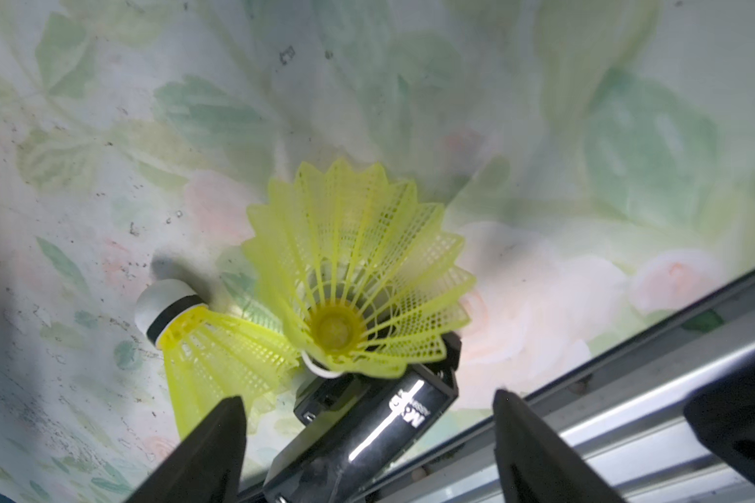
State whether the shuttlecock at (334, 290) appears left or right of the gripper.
Horizontally, the shuttlecock at (334, 290) is offset from the gripper to the left.
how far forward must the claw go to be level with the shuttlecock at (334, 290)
Along the gripper's pointing direction, the shuttlecock at (334, 290) lies ahead of the fingertips by 36 millimetres.
